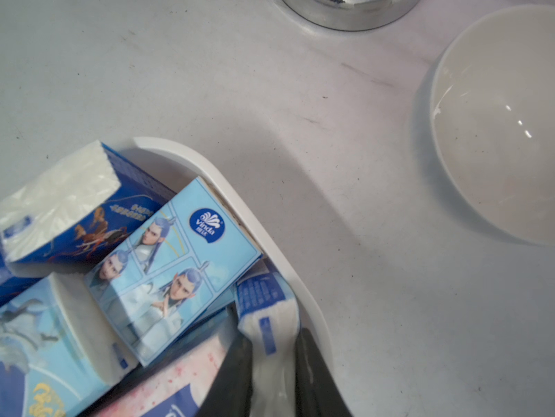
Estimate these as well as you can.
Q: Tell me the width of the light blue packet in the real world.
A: It's about 0.051 m across.
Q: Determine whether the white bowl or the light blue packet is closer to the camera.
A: The light blue packet, I think.
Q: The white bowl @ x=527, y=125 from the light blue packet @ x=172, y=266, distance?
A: Estimated: 0.275 m.
